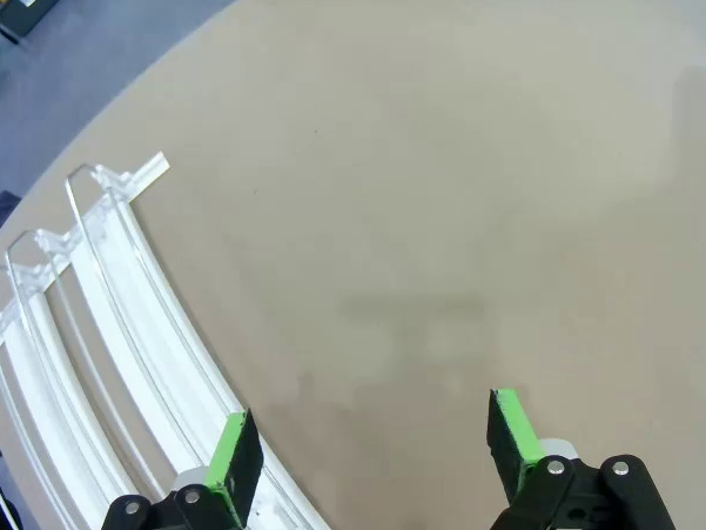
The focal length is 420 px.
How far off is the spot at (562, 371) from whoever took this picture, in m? It's 0.223 m away.
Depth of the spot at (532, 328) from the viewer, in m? The depth is 0.230 m.
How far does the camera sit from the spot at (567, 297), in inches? I'd say 9.0 in.
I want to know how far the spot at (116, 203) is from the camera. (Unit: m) Its depth is about 0.280 m.
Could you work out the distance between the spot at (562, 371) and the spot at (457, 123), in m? Approximately 0.167 m.
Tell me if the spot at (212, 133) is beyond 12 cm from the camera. yes
